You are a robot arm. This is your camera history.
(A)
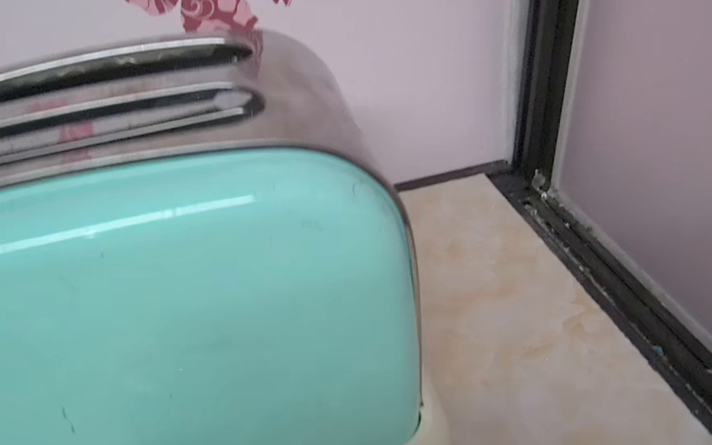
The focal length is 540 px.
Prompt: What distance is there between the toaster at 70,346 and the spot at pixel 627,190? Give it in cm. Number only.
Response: 44.4

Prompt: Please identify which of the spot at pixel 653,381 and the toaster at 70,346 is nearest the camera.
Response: toaster at 70,346

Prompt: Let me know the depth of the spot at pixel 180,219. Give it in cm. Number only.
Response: 18.0

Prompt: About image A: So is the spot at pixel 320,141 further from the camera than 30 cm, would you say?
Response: No

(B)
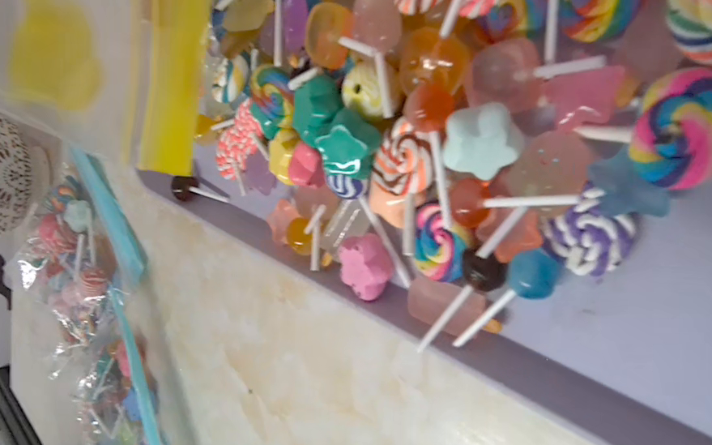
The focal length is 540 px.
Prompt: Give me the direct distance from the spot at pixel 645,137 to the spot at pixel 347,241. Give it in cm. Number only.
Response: 11.1

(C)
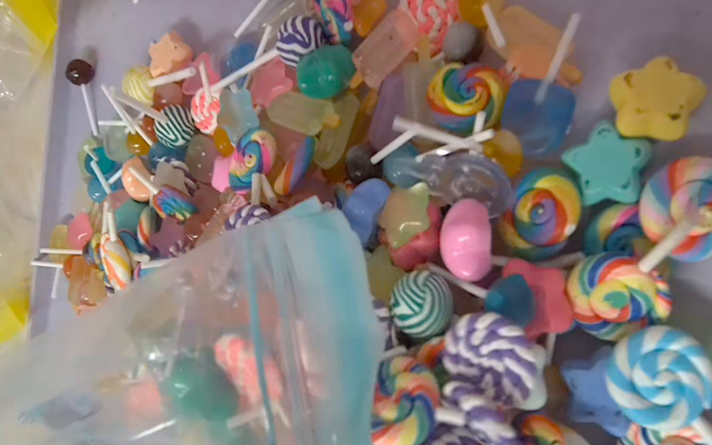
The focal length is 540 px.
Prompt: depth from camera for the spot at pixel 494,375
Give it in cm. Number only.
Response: 16.2

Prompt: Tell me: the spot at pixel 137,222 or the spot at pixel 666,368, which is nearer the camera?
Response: spot at pixel 666,368

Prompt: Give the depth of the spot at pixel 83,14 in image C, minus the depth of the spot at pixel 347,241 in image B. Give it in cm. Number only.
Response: 10.6

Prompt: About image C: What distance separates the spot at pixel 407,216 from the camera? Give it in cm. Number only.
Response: 17.8

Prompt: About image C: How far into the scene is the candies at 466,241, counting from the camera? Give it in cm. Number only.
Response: 16.6

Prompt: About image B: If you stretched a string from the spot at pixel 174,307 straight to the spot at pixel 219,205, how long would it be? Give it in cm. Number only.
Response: 8.5

